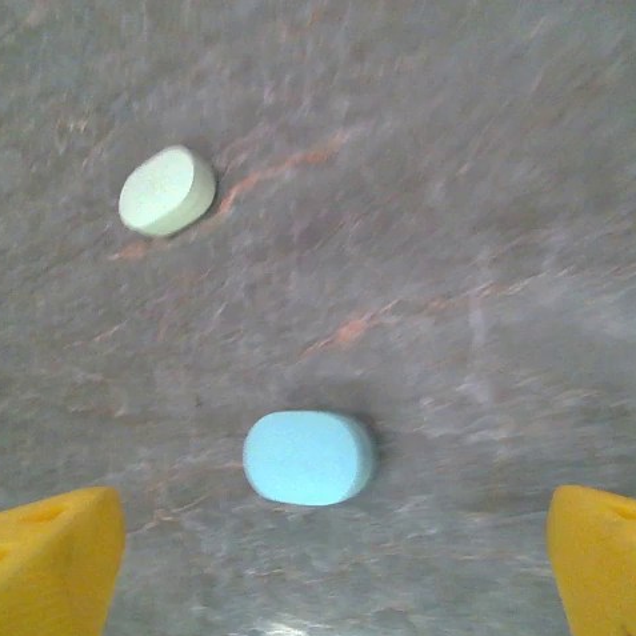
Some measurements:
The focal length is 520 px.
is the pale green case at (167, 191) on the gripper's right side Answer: No.
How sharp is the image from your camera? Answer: Somewhat soft and grainy
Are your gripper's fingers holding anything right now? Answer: No, there is nothing between the fingertips.
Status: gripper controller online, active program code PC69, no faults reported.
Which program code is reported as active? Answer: PC69
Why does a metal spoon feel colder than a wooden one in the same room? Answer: Metal conducts heat away from your hand faster than wood does.
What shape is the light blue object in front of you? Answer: A rounded oblong
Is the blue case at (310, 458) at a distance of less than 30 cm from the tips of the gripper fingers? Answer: Yes.
